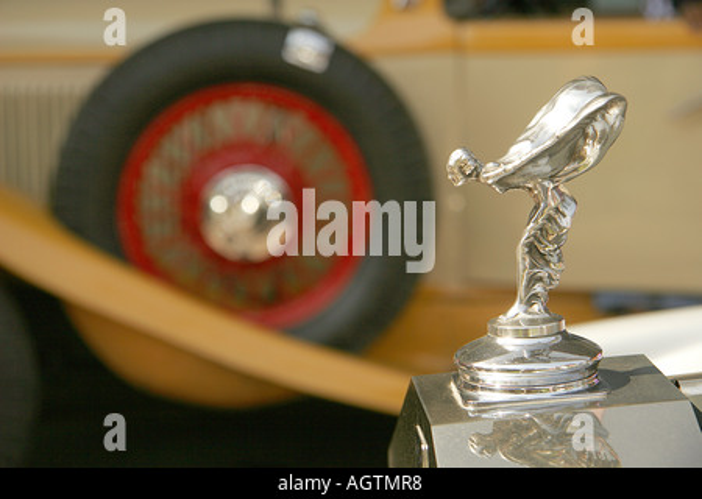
Report the point-to-point distance between the black rubber tire at (248, 64) and the red wheel rim at (222, 148). Around 0.2 m
Report the point-to-point distance between the surface at (145, 159) and the surface at (616, 156). Around 1.0 m
Report the point-to-point distance between the surface at (60, 214) and the chrome hubcap at (241, 211). Around 0.4 m
Report the depth value at the red wheel rim at (222, 148). Around 2.5 m
Tell me the distance between the camera and the chrome hubcap at (241, 211). Around 2.5 m
If I'm looking through this camera, how far away is the black rubber tire at (248, 64)? Around 2.5 m
